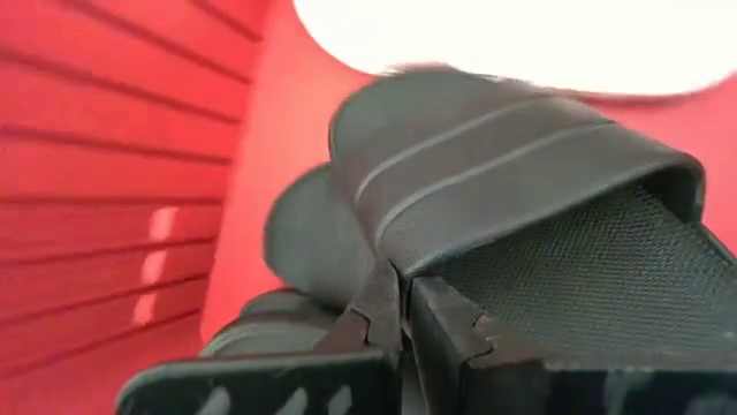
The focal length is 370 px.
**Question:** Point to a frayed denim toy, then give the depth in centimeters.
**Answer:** not found

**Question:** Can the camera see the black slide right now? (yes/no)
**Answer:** yes

